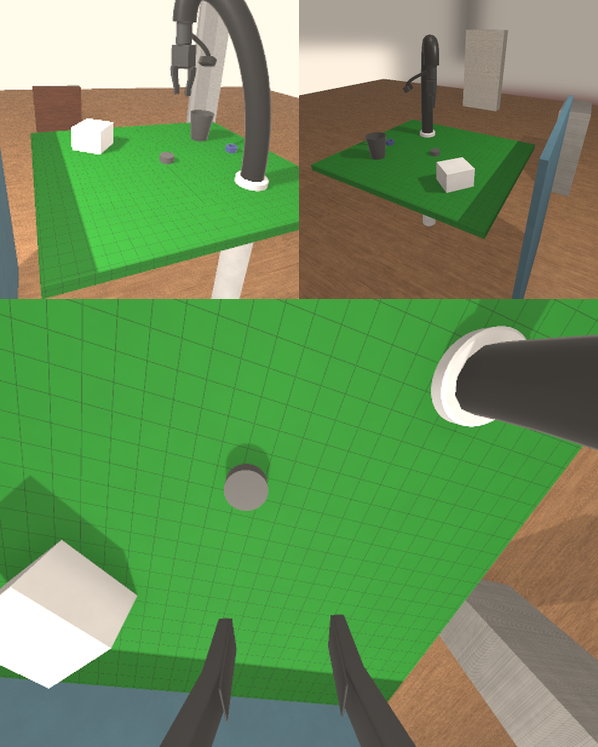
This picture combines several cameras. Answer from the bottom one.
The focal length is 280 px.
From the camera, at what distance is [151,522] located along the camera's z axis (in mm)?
315

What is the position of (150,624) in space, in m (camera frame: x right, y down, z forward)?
(-0.215, 0.142, 0.394)

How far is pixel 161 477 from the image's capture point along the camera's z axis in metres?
0.29

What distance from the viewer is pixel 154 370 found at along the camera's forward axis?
0.782ft

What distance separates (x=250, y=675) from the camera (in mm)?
484

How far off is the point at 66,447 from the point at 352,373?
0.979 ft

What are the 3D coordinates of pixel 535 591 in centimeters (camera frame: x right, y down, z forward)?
(118.7, 33.3, 153.5)

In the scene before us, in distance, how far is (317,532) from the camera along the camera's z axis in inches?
14.11

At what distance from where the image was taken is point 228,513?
325mm

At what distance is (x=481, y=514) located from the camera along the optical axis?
38.5 cm

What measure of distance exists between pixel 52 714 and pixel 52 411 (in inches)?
21.08

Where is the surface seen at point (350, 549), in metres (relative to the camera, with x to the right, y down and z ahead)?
(0.066, 0.032, 0.380)

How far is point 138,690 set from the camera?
0.56m

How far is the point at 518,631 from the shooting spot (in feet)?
3.69
